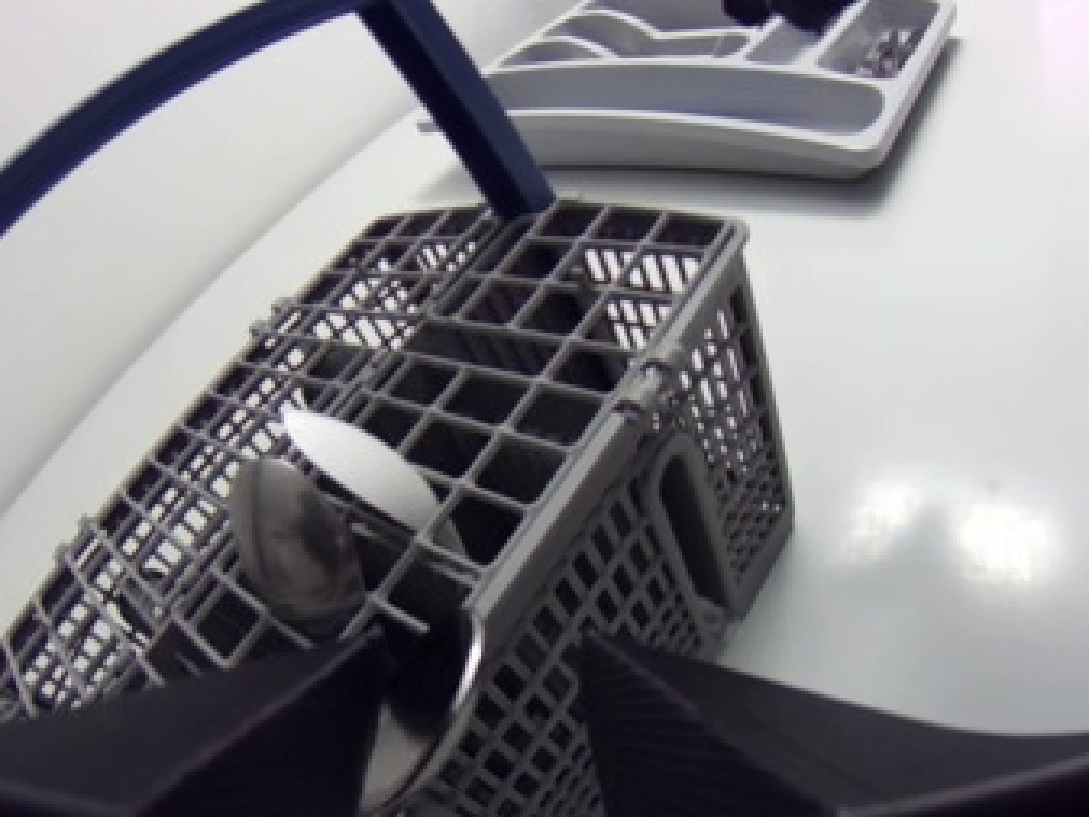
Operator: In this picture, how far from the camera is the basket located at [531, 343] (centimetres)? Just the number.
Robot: 16.9
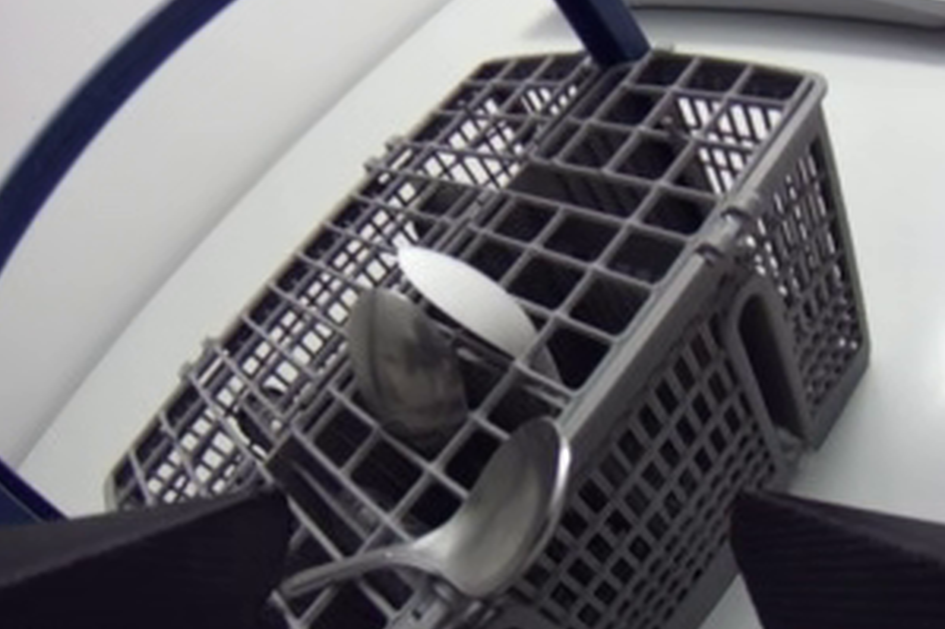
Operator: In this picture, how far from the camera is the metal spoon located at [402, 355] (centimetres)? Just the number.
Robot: 14.4
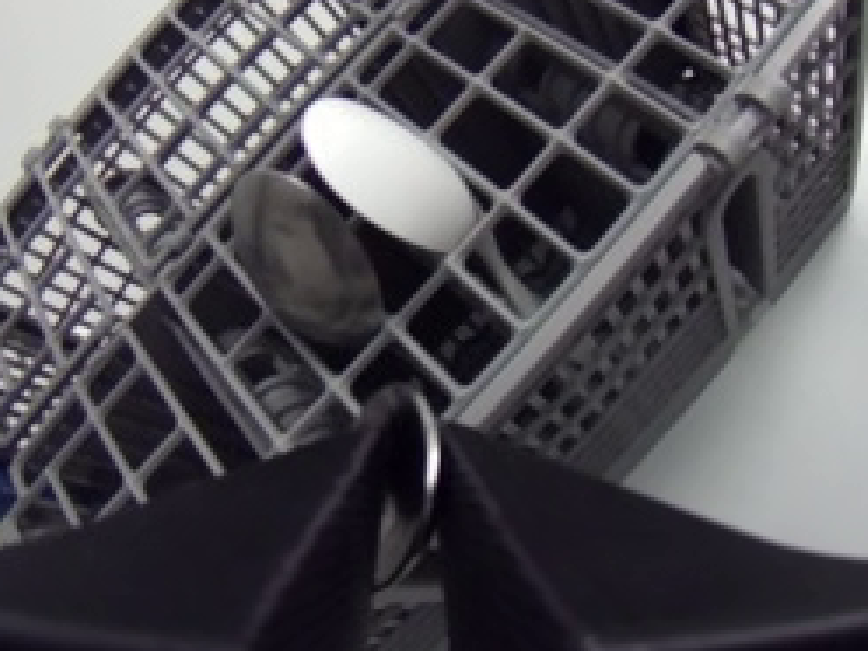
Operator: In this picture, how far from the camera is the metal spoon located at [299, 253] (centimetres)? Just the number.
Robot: 12.6
